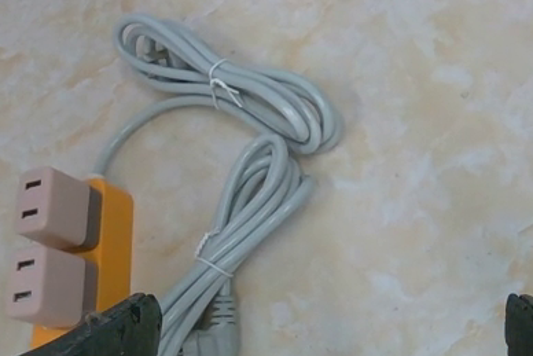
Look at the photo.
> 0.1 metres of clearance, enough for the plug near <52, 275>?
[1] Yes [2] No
[1]
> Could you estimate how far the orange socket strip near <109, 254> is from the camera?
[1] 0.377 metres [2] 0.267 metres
[1]
